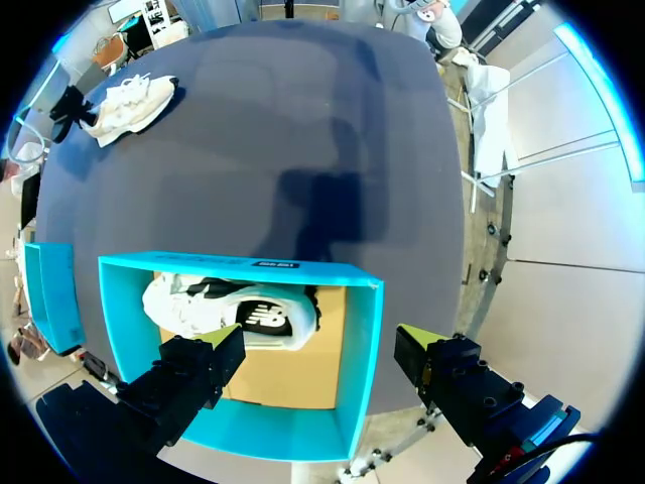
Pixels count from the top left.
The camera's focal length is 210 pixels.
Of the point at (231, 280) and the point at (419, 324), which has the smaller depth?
the point at (231, 280)
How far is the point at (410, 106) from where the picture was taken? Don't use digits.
thirty-four centimetres
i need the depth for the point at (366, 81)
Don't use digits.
thirty-three centimetres
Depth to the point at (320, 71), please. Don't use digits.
thirty-three centimetres
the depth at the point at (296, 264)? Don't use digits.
twenty-seven centimetres
